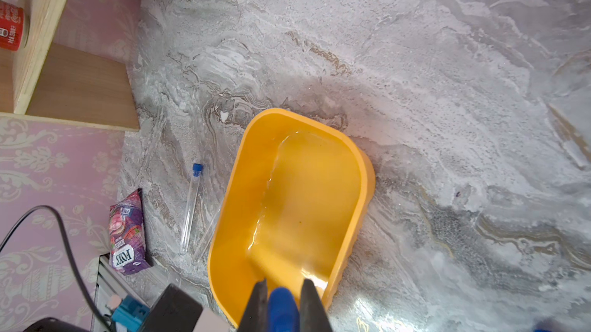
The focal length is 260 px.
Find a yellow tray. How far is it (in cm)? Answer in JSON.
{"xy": [301, 184], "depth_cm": 33.8}
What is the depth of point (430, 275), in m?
0.251
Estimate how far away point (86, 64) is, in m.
0.610
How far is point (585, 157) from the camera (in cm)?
19.5
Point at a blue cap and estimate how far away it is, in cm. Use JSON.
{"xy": [283, 322], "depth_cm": 8.5}
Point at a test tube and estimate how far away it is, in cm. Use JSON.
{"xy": [196, 166], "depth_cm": 45.9}
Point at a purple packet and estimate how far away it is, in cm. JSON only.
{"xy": [126, 213], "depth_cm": 57.5}
